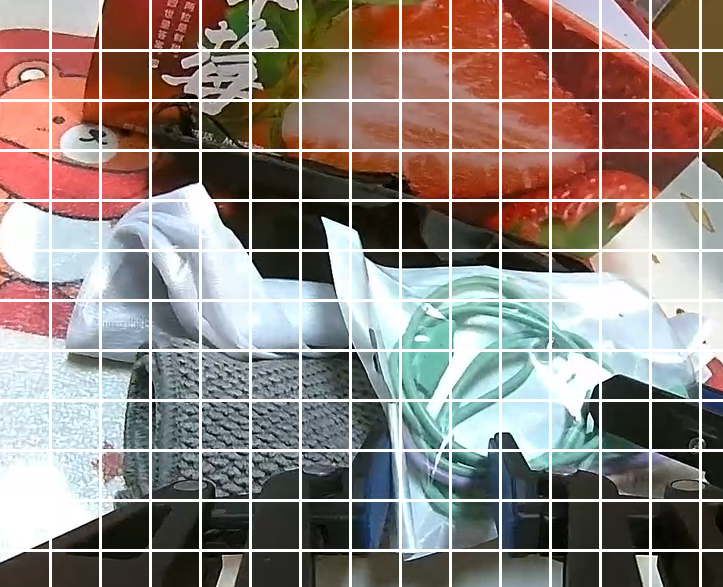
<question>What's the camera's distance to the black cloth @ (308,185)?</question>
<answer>214 millimeters</answer>
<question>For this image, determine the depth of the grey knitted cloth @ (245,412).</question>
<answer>153 millimeters</answer>
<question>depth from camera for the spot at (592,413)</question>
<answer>167 millimeters</answer>
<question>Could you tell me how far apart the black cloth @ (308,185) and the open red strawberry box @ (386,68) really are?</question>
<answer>64 millimeters</answer>
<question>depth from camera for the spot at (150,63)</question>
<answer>219 millimeters</answer>
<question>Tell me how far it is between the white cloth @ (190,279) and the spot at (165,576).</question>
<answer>110 millimeters</answer>
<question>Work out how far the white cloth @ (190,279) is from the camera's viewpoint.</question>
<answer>167 millimeters</answer>
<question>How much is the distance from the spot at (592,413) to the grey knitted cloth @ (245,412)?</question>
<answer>103 millimeters</answer>
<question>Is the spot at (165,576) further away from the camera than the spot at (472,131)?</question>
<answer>no</answer>
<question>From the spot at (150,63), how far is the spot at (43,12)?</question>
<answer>128 millimeters</answer>
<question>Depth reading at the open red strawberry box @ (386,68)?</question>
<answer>232 millimeters</answer>
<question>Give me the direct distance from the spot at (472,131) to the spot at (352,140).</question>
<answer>57 millimeters</answer>
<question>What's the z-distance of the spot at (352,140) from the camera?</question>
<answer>263 millimeters</answer>
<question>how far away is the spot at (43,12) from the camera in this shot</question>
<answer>270 millimeters</answer>
